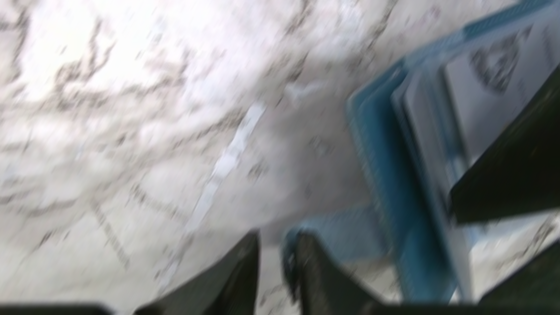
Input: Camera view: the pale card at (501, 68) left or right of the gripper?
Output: right
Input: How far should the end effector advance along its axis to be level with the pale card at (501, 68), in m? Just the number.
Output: 0.063
